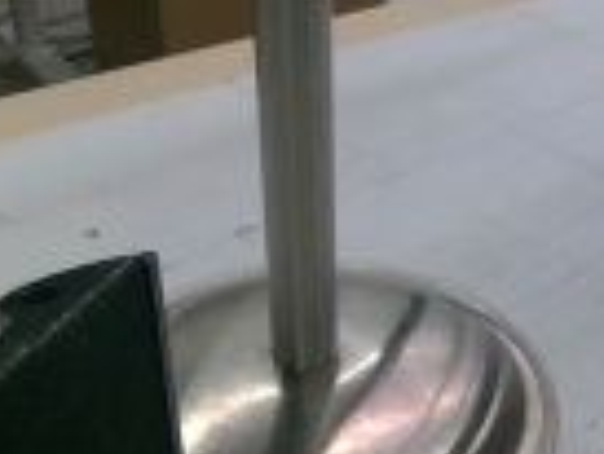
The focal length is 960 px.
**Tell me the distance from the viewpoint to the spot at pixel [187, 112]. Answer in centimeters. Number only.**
48.6

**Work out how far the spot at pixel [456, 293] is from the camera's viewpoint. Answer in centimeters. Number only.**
33.8

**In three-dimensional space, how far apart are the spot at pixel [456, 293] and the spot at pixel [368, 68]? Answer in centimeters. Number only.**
22.8

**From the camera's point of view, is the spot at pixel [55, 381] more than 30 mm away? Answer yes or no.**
yes

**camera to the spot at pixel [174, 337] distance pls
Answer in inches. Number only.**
12.5

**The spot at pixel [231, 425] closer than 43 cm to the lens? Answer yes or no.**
yes

